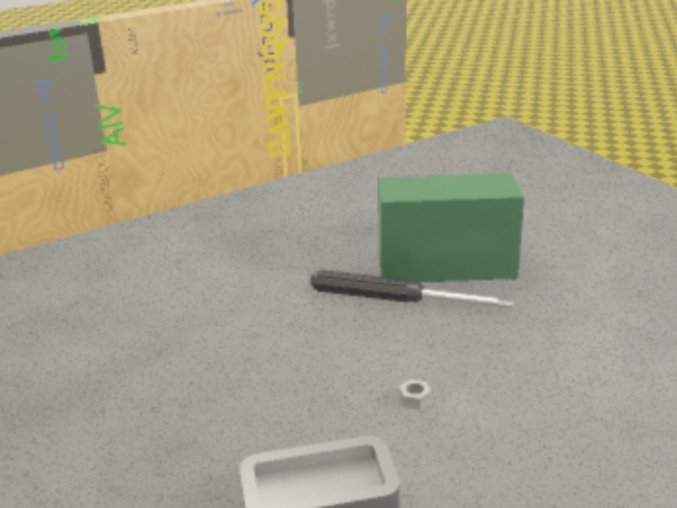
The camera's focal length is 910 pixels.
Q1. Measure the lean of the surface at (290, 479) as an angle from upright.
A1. around 89 deg

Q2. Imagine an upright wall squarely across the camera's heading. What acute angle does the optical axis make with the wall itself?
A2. around 61 deg

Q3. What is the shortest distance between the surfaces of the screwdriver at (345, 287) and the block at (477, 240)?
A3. around 0.9 centimetres

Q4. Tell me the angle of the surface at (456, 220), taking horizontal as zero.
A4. around 90 deg

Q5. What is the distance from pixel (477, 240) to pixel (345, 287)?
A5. around 9.7 centimetres

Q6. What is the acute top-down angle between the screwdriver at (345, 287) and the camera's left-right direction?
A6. around 16 deg

